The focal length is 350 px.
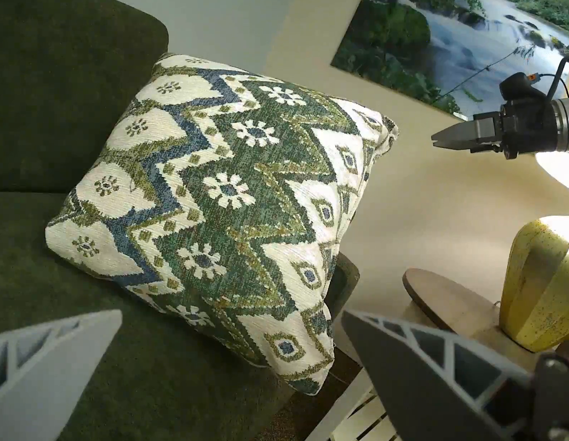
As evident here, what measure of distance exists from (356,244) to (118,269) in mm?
1348

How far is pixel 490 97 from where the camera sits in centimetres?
135.6

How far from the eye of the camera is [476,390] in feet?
0.246

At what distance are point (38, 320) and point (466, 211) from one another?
1.493 meters

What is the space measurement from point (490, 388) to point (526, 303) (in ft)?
3.212

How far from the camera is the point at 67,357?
77 mm

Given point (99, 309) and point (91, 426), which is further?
point (99, 309)

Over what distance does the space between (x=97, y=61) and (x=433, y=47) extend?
1.341 meters

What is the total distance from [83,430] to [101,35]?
0.725 metres

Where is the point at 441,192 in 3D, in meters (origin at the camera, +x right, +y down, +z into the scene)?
(0.649, -0.112, 1.468)

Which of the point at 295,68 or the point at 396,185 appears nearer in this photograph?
the point at 396,185

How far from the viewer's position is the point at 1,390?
0.056 metres

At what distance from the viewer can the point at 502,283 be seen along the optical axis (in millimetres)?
1383

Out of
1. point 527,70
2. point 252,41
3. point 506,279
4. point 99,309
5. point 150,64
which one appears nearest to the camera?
point 99,309

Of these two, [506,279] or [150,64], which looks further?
[506,279]

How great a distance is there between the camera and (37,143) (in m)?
0.567

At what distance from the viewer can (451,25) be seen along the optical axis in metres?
1.393

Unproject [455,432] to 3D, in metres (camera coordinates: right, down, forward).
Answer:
(0.036, 0.044, 0.069)

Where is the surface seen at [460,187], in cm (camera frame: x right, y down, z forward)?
(71.4, -13.3, 143.4)

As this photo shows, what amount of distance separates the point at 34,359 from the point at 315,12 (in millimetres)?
1904

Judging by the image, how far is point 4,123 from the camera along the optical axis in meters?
0.505

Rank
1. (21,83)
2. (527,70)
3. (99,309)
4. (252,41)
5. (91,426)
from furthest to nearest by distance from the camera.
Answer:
(252,41) → (527,70) → (21,83) → (99,309) → (91,426)

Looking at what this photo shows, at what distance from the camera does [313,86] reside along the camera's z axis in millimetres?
1686
